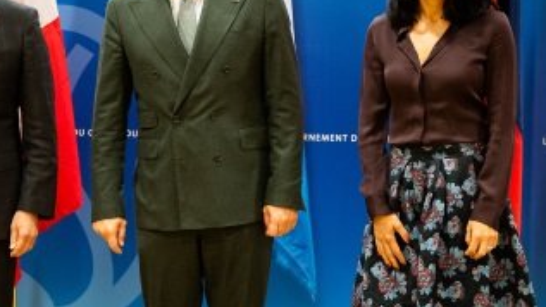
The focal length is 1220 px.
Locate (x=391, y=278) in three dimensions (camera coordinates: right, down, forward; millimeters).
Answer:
(324, 341, 3338)

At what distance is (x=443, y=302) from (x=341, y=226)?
1.54 m

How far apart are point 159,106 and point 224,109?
0.62 ft

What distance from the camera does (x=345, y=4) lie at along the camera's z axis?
4.75 m

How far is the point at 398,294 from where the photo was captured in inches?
131

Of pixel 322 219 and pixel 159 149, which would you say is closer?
pixel 159 149

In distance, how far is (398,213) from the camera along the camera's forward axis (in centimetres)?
336

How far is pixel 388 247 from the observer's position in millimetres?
3327

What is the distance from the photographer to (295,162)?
135 inches

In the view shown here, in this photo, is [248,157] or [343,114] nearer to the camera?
[248,157]

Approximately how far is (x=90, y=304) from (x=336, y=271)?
1.01 metres

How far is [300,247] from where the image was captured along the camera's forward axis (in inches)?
182

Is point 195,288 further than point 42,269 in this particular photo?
No

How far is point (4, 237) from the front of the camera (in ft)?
11.6

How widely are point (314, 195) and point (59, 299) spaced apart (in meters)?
1.12

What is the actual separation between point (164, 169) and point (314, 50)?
4.89 ft

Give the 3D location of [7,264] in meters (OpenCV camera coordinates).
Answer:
(-0.79, 0.33, 3.59)

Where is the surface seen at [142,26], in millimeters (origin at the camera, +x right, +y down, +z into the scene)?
(-373, -360, 3457)

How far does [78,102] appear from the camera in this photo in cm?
484

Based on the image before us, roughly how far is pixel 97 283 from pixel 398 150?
1925mm

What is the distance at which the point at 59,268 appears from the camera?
193 inches
